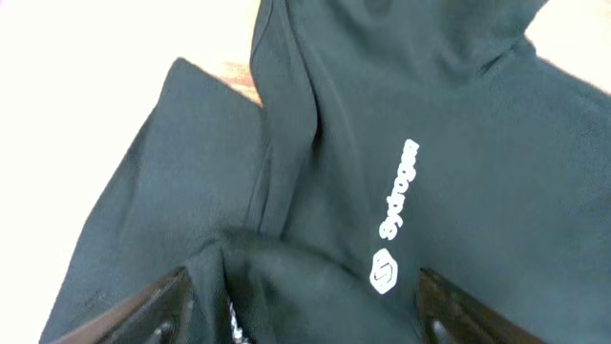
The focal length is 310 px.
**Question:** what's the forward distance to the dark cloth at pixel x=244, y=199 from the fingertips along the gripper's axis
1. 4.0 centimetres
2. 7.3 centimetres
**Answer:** 2. 7.3 centimetres

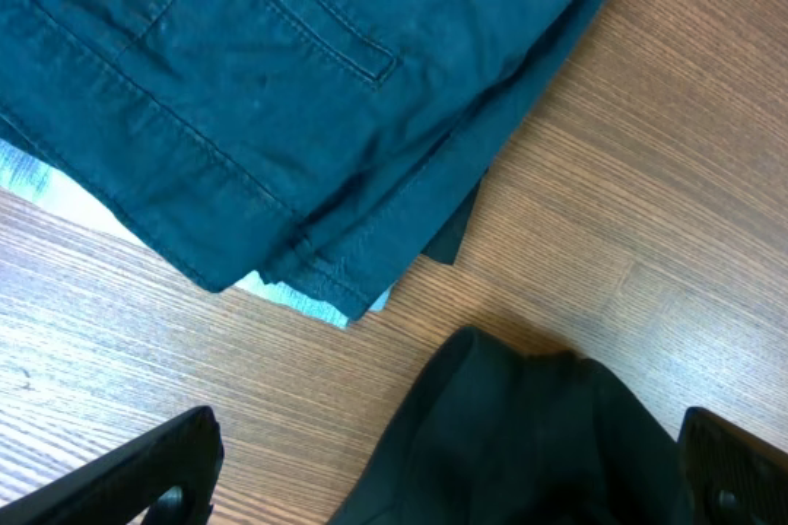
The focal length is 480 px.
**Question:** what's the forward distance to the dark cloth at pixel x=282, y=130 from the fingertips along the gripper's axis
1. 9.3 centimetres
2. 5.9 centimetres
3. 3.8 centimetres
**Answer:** 1. 9.3 centimetres

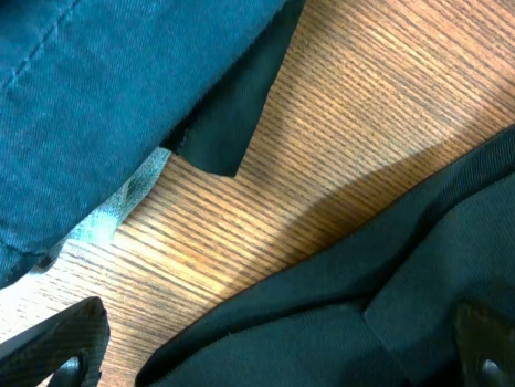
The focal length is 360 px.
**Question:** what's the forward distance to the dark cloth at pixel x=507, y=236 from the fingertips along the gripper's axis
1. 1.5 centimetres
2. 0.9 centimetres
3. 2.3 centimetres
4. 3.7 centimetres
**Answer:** 4. 3.7 centimetres

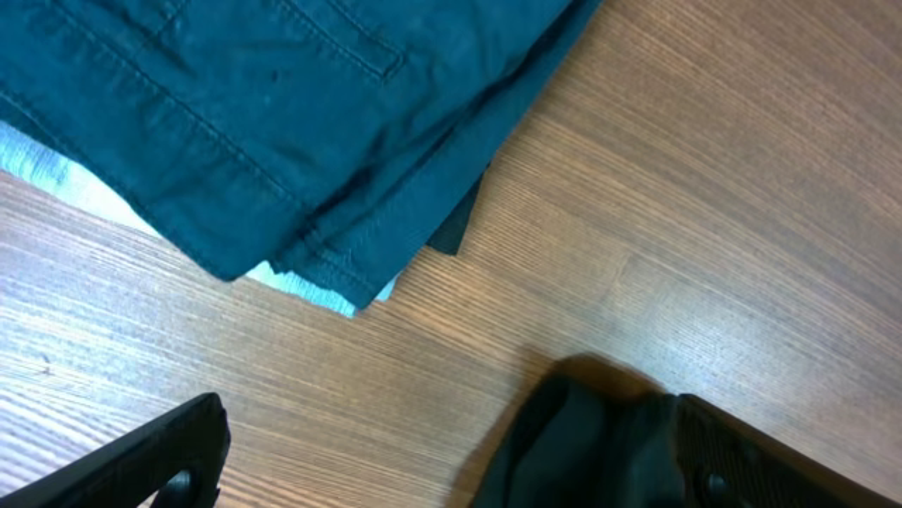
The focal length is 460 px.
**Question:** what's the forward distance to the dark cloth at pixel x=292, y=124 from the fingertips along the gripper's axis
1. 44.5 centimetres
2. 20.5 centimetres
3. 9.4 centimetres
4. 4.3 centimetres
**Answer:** 3. 9.4 centimetres

